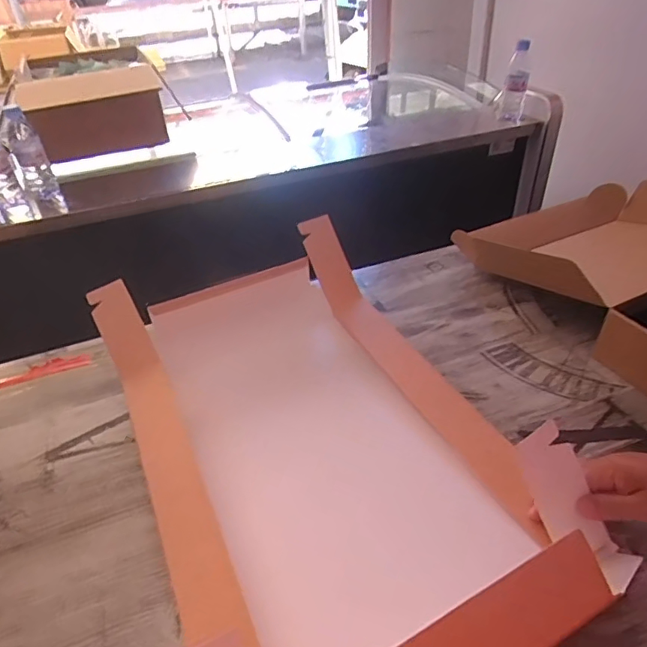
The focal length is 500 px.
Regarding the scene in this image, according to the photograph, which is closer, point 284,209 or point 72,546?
point 72,546

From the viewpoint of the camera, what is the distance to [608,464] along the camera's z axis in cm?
46.5

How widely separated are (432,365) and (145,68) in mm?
968

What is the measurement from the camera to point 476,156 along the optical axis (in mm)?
1324

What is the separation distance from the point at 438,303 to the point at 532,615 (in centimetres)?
52.3

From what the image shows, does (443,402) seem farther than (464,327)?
No

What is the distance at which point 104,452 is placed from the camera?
63.6 cm

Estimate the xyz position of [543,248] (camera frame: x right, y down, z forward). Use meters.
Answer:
(0.422, -0.144, 0.961)

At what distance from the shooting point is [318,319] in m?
0.77

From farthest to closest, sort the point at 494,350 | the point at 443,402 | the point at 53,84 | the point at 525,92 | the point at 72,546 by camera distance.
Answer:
the point at 525,92 > the point at 53,84 > the point at 494,350 > the point at 443,402 > the point at 72,546

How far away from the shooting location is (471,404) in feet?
2.13

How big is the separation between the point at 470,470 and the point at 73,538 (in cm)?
45.0

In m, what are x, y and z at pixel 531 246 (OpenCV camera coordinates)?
(0.394, -0.146, 0.954)

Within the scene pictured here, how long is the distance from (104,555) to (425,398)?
41.5 centimetres

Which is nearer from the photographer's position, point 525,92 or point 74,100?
point 74,100

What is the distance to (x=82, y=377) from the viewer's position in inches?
29.48

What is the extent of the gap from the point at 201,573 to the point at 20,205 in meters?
0.93

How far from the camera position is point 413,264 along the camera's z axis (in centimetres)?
92.1

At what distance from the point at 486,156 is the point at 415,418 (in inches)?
37.78

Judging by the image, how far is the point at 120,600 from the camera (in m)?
0.49

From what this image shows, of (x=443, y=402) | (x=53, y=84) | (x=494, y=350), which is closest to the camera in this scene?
(x=443, y=402)

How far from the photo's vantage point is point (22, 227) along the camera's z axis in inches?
40.54

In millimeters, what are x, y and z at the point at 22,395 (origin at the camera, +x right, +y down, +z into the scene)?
(-442, 106, 736)
